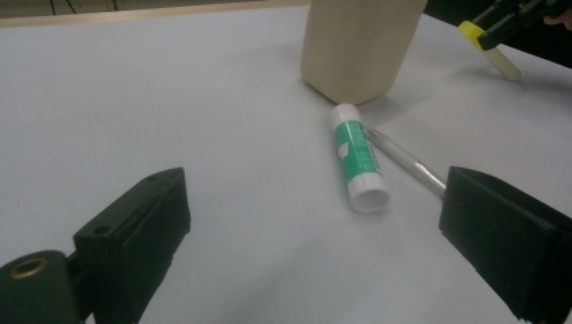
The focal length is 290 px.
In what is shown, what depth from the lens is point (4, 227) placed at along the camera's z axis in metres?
0.158

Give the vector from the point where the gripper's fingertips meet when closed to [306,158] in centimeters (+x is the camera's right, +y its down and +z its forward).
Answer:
(0.7, -1.0, 11.6)

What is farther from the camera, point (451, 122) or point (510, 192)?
point (451, 122)

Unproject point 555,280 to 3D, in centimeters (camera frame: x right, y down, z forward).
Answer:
(5.6, 2.4, 6.1)

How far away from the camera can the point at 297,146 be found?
0.239 metres

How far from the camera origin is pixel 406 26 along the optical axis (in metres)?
0.250

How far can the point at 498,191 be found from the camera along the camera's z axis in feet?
0.242

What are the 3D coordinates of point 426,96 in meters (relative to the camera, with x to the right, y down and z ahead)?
(0.161, -0.075, 0.333)

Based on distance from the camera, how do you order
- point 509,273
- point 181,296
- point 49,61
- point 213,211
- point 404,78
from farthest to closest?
point 404,78, point 49,61, point 213,211, point 181,296, point 509,273

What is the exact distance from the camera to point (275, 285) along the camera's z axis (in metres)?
0.155

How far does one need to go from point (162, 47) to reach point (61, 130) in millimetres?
159

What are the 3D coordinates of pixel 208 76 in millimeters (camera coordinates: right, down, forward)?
(-79, -88, 298)

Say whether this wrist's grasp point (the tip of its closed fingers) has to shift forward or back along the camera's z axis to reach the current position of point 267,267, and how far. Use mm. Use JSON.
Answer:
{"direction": "forward", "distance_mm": 48}

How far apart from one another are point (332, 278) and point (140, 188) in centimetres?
12.2

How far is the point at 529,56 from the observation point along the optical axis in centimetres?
48.4

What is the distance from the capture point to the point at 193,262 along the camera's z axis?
0.159 meters

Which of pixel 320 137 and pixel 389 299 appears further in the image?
pixel 320 137

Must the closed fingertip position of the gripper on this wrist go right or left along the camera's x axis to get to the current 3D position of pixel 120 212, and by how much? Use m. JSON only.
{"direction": "left", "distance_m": 0.046}

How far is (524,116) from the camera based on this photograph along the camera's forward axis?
330 millimetres

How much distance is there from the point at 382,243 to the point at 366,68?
15.2 cm

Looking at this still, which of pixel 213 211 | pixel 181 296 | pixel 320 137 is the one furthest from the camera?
pixel 320 137

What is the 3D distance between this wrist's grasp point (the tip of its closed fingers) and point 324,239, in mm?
78

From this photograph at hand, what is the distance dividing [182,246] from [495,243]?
0.477ft

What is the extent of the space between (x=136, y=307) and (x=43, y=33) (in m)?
0.386

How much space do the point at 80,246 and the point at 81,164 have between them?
0.561ft

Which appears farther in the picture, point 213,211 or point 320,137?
point 320,137

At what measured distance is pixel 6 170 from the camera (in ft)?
0.604
